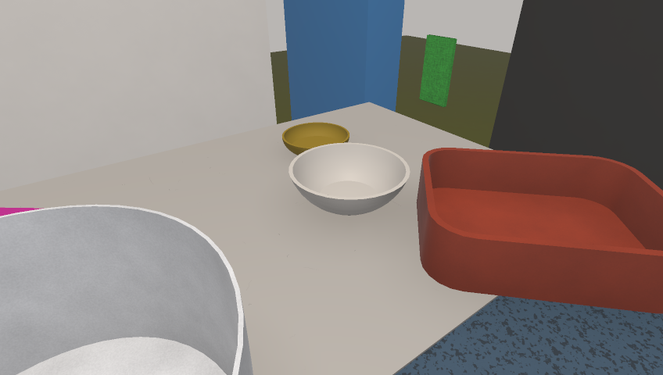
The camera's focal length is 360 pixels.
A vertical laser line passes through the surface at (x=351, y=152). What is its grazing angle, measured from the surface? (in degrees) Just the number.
25

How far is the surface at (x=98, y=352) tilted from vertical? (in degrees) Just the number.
90

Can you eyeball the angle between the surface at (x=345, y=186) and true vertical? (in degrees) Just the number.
90

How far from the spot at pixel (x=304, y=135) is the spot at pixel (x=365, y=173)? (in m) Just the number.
0.11

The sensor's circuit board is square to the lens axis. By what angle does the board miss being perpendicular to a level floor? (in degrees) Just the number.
31

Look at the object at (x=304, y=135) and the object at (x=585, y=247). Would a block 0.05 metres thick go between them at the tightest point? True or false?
True

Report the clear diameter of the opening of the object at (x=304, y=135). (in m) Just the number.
0.07

